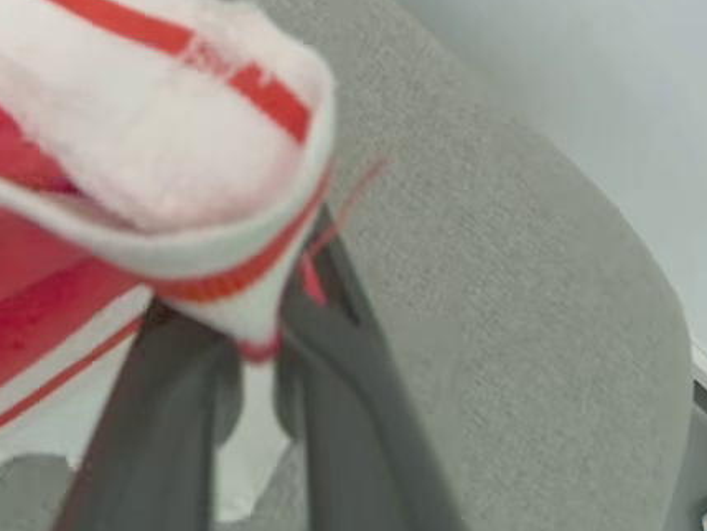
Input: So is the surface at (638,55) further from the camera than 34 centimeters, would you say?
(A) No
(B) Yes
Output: B
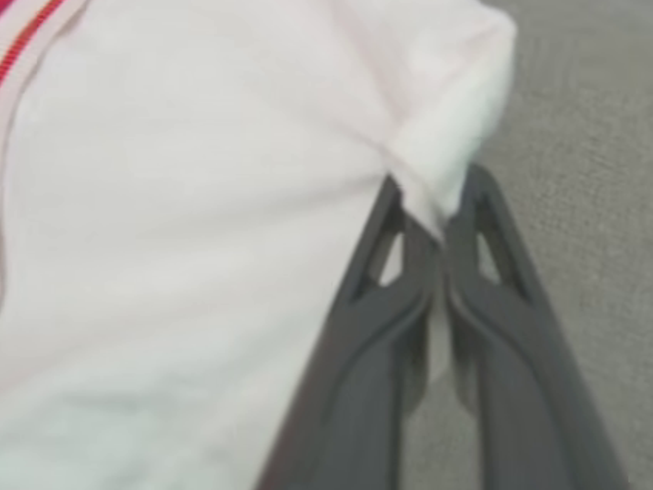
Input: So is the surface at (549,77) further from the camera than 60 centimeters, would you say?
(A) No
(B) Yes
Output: A
